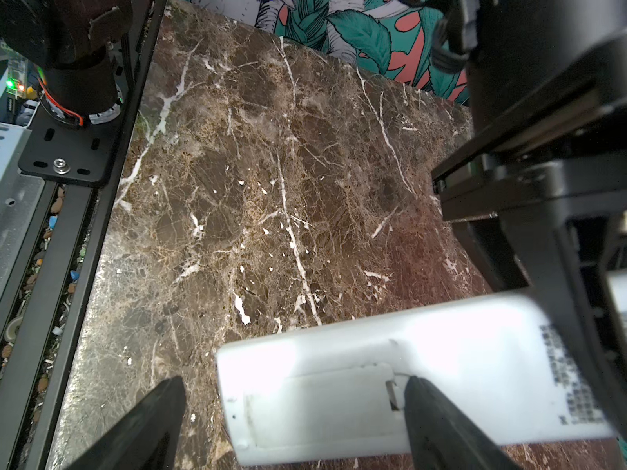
Seen from the camera, the spot at pixel (394, 154) lies at a depth of 49.1 cm.
Going straight from the battery cover at (317, 402) to the remote control at (448, 357) covers 5.0 cm.
The remote control at (448, 357) is at a depth of 9.7 cm.
From the viewpoint of this photo, the spot at pixel (174, 278) is 25.6 cm away.
The actual distance between the spot at pixel (394, 154) and the spot at pixel (58, 269) is close to 48.9 cm.
Along the camera's viewing axis, the spot at pixel (86, 159) is 25.6 cm out.
The z-distance from the camera to the spot at pixel (485, 95) is 10.5 cm.
